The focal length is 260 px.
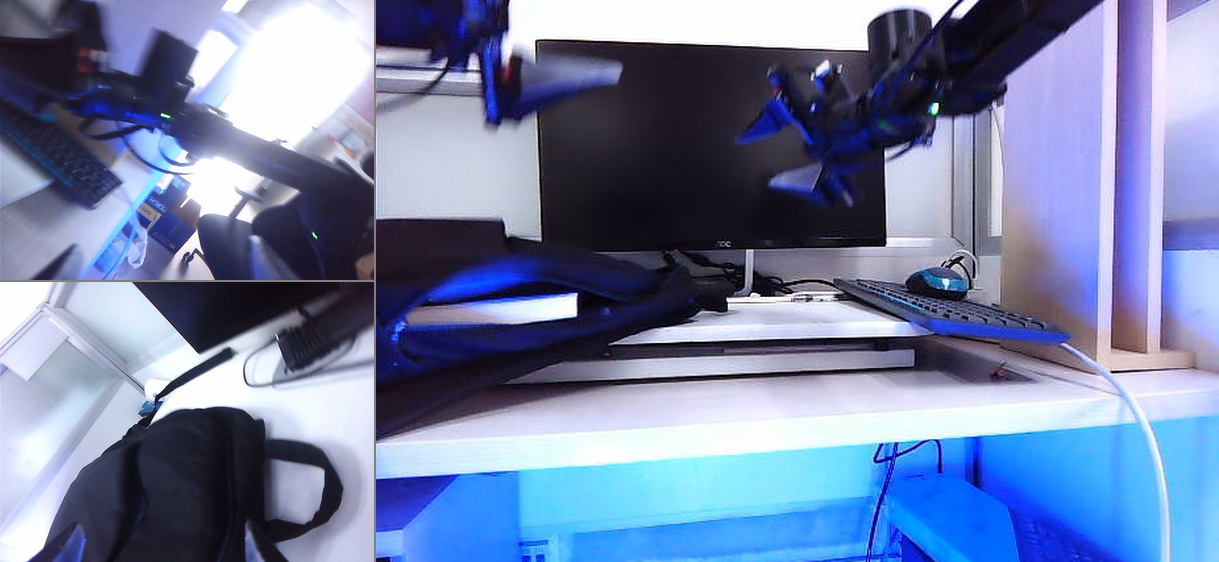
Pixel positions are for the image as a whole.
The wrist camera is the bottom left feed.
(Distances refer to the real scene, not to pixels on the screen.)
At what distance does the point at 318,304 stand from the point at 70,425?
722 millimetres

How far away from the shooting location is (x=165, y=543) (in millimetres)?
281

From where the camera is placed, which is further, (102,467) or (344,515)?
(102,467)

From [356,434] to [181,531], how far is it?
20.4 centimetres

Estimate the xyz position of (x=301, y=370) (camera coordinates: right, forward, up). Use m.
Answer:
(0.159, 0.383, 0.072)

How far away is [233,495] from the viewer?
0.885ft

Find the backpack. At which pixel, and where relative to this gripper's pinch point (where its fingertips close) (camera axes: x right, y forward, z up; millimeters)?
(176, 481), offset (-8, 223, -35)

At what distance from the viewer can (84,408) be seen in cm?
84.7

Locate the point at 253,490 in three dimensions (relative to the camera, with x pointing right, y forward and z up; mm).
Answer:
(63, 267, -69)

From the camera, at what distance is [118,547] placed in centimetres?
33.2

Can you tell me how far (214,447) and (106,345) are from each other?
25.98 inches

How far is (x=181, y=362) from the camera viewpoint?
0.698 m

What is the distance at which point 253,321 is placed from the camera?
379mm

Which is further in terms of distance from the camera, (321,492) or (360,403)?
(360,403)

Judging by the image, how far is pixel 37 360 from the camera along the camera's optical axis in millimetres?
744

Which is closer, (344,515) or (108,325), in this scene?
(344,515)

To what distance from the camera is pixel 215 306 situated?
38.7 centimetres

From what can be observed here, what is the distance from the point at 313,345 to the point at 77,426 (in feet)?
2.238
